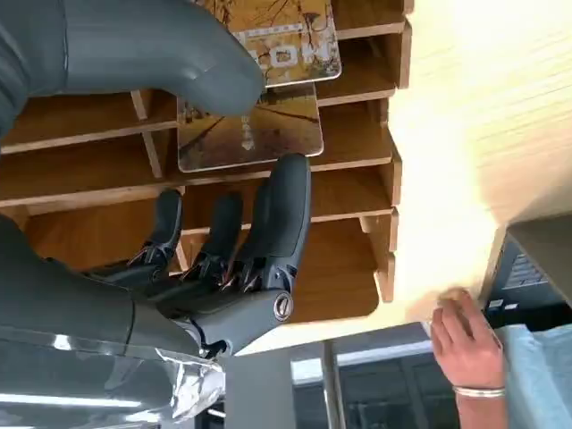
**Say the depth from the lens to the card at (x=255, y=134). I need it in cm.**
15.4

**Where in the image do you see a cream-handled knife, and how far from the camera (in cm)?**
no cream-handled knife in this image

